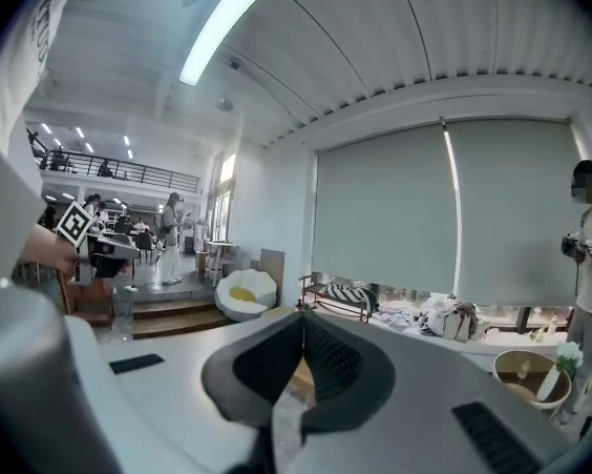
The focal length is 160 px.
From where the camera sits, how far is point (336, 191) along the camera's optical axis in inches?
79.75

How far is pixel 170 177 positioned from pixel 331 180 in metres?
7.14

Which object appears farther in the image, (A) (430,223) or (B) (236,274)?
(B) (236,274)

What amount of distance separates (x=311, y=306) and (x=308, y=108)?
236.0cm

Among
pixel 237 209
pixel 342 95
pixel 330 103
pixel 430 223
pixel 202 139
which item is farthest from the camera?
pixel 237 209

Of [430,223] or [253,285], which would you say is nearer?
[430,223]

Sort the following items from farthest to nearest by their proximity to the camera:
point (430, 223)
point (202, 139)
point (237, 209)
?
1. point (237, 209)
2. point (202, 139)
3. point (430, 223)

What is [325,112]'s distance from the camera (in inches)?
71.15

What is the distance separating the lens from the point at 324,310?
5.446ft

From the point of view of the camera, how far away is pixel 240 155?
255.4 centimetres

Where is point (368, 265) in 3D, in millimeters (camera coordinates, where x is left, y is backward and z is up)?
(-817, -1663, -321)

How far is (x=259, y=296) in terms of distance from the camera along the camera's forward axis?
2215mm

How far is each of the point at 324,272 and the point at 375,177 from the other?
53.72 inches

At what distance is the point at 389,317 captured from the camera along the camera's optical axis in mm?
1351

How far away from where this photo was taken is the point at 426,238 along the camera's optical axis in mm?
1258

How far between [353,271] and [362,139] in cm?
168.9

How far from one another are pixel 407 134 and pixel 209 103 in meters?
2.50

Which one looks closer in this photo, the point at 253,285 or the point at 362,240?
the point at 362,240

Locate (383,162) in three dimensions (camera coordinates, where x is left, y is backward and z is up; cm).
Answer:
(-100.1, -157.7, 86.4)

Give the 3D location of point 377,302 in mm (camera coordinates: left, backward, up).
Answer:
(-778, -1357, -632)

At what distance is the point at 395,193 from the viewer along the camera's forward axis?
1.49 metres

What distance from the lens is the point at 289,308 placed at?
165.0 cm

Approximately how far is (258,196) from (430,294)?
10.124 ft
